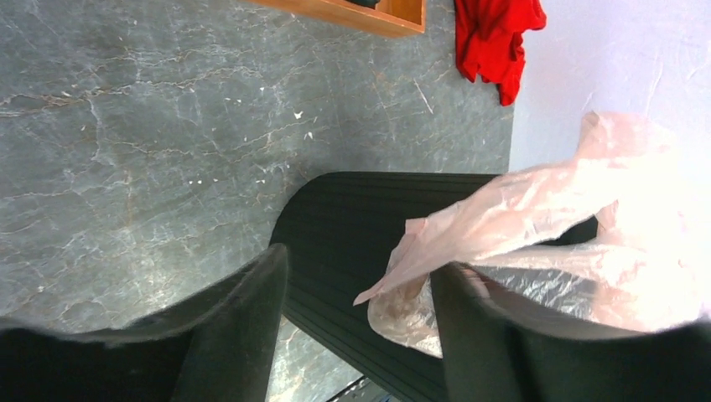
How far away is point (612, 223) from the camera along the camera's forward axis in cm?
16.9

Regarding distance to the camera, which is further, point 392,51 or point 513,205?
point 392,51

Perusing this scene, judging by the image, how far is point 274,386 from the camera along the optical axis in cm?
38.7

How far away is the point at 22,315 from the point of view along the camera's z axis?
22.4 centimetres

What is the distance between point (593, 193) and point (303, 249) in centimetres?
23.0

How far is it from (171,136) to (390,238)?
183 mm

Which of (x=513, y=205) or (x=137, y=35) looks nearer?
(x=513, y=205)

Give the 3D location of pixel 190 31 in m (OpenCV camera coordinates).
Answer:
(-0.130, -0.130, 0.274)

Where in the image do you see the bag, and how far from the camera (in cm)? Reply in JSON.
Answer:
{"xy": [537, 202], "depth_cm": 15.5}

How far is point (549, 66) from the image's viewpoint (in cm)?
77.1

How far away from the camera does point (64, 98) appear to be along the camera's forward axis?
0.224 metres

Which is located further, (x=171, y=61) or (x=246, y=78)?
(x=246, y=78)

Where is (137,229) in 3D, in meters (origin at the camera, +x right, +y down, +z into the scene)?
(-0.166, 0.021, 0.266)

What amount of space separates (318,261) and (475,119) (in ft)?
1.555

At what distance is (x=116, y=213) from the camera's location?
0.254 meters

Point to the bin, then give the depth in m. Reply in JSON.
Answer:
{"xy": [352, 227], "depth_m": 0.291}

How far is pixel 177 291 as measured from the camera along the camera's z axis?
0.967 ft

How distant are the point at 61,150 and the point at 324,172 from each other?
0.748 ft

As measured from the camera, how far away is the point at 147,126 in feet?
0.856
